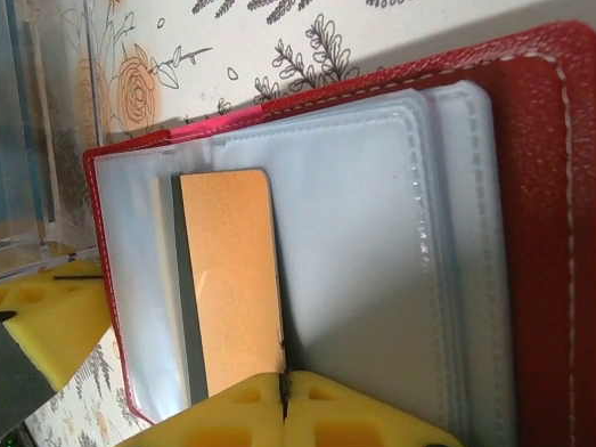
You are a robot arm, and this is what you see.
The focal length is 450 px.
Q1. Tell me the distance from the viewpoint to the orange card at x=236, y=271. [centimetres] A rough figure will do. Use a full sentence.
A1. Seen from the camera, the orange card at x=236, y=271 lies at a depth of 10 centimetres.

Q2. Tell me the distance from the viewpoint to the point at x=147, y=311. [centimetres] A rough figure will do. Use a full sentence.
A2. Seen from the camera, the point at x=147, y=311 lies at a depth of 14 centimetres.

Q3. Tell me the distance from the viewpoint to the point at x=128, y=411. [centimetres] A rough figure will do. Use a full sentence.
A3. Seen from the camera, the point at x=128, y=411 lies at a depth of 20 centimetres.

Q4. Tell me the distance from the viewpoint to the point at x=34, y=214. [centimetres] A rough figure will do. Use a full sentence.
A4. Seen from the camera, the point at x=34, y=214 lies at a depth of 18 centimetres.

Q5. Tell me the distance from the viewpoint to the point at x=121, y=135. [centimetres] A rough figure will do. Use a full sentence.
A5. Seen from the camera, the point at x=121, y=135 lies at a depth of 15 centimetres.

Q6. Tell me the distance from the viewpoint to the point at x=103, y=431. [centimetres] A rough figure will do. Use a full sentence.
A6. Seen from the camera, the point at x=103, y=431 lies at a depth of 24 centimetres.

